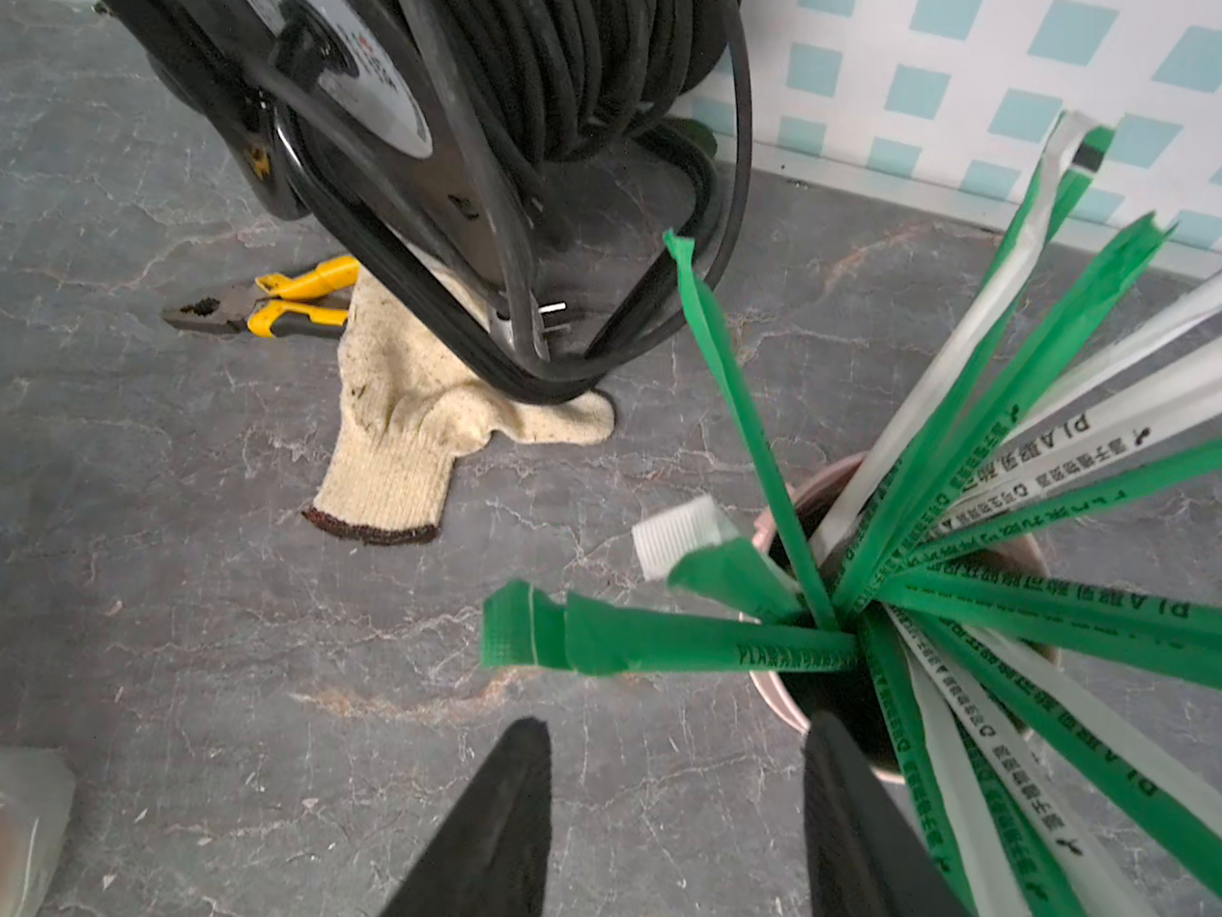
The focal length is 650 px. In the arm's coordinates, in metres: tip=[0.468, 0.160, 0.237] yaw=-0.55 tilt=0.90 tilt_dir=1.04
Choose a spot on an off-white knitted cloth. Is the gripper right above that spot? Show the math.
Off-white knitted cloth: at (417, 404)
Spot straight below the gripper: (693, 739)
Error right in the picture ≈ -0.149 m
Error up in the picture ≈ 0.151 m
Picture right, in the arm's axes = (cos(yaw), sin(yaw)) = (cos(-0.55), sin(-0.55)) = (0.853, -0.523)
Picture up, in the arm's axes = (-sin(yaw), cos(yaw)) = (0.523, 0.853)
Move = error right · picture right + error up · picture up = -0.149 · (0.853, -0.523) + 0.151 · (0.523, 0.853) = (-0.048, 0.207) m
New position = tip + move = (0.468, 0.160) + (-0.048, 0.207) = (0.420, 0.367) m
Distance to move = √((-0.048)² + 0.207²) = 0.212 m
Lined up (within 0.02 m)? 0.212 ≥ 0.02, so no
